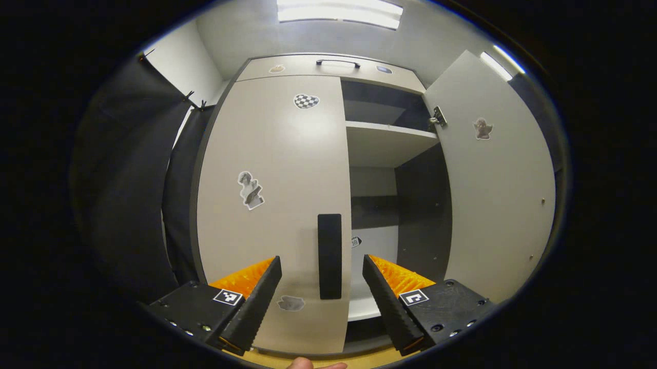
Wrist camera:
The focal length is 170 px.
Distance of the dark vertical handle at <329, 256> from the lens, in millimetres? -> 183 mm
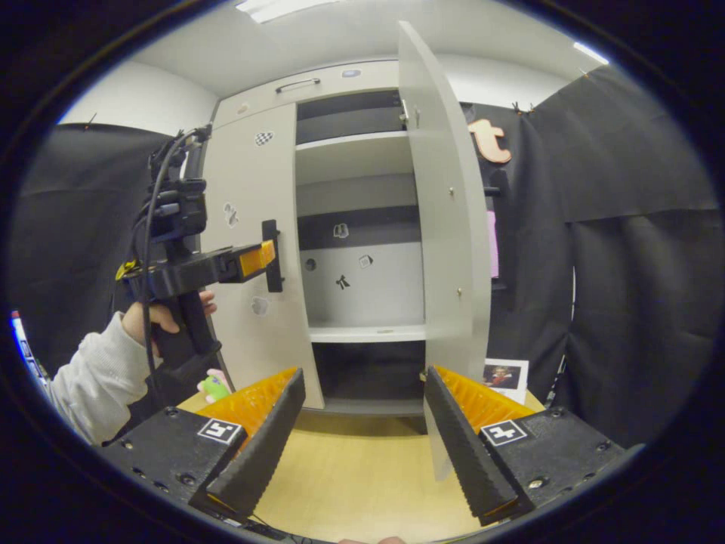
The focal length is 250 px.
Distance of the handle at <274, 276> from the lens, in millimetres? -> 417 mm
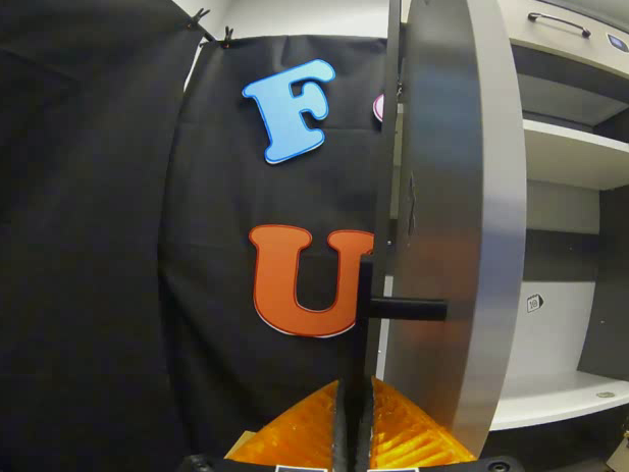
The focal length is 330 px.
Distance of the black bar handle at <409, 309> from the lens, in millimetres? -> 106 mm
